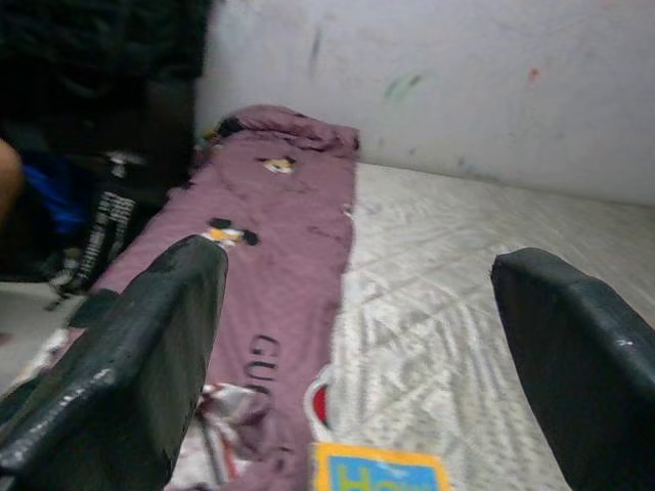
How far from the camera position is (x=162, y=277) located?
0.241ft

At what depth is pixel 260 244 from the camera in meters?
0.885

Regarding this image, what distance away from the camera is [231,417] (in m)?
0.458

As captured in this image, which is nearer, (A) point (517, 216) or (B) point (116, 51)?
(B) point (116, 51)

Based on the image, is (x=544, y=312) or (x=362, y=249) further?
(x=362, y=249)

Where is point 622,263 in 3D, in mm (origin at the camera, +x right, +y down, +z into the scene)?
(799, 59, 1133)

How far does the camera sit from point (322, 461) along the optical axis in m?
0.493

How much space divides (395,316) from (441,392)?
176 mm

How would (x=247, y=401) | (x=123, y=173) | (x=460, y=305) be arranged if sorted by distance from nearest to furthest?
(x=247, y=401)
(x=460, y=305)
(x=123, y=173)

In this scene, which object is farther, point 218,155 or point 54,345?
point 218,155

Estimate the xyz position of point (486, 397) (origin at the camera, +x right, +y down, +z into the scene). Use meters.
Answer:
(0.241, 0.237, 0.636)

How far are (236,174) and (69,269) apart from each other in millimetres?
656

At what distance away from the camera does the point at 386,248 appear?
1004 mm

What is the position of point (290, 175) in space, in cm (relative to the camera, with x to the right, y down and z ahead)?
(-11.2, -19.6, 123.9)

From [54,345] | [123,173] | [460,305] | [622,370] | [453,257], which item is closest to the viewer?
[622,370]

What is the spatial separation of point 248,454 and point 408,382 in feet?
0.925

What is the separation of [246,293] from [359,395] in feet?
0.859

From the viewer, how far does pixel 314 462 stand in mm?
488

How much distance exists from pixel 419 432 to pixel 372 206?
0.740 meters

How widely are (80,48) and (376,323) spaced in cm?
96.2

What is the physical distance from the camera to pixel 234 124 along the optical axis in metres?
1.439

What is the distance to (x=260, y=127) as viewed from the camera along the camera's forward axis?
1439 millimetres

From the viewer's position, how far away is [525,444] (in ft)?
1.874
